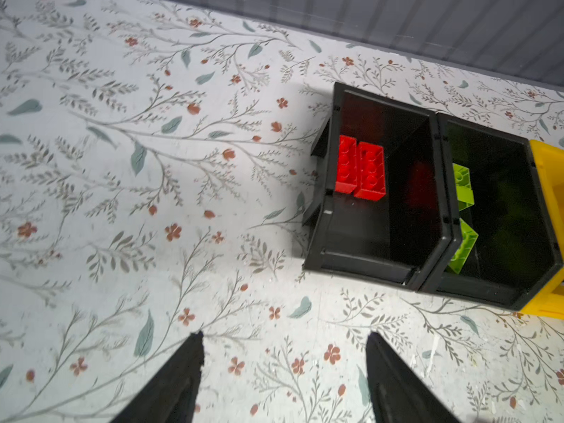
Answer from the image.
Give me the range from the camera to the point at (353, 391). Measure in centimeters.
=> 22.7 cm
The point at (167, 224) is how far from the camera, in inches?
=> 9.7 in
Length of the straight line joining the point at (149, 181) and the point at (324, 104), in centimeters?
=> 24.8 cm
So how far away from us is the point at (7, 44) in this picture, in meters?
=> 0.279 m
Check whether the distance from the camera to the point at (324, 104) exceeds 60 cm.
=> no
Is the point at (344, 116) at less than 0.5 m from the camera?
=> yes
